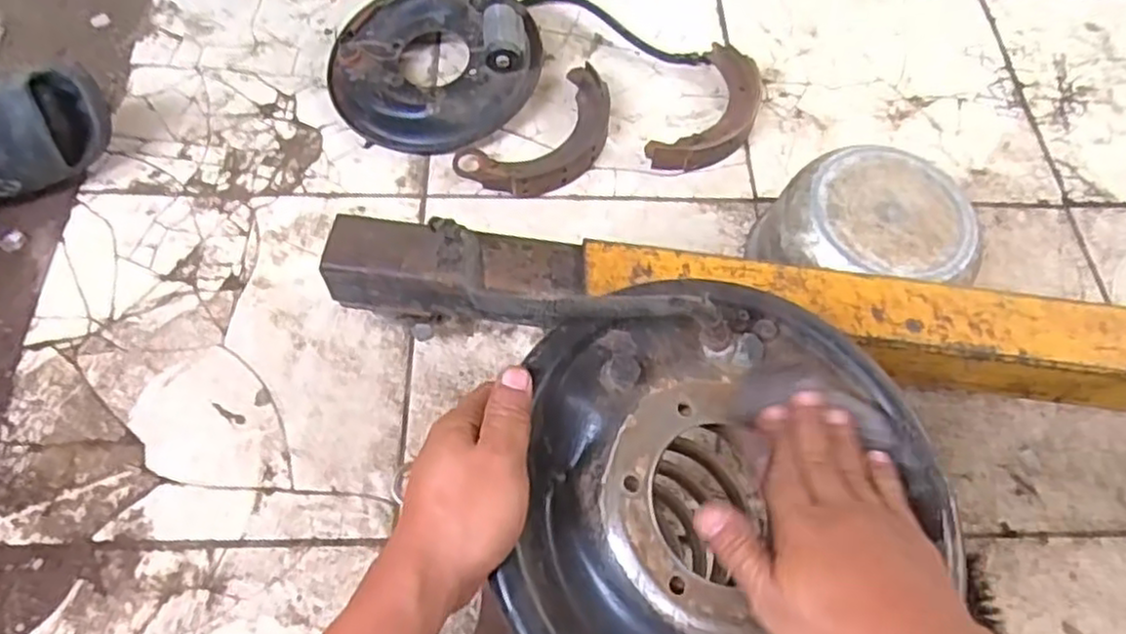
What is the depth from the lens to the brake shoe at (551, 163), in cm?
90.3
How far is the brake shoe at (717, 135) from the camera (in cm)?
92.9
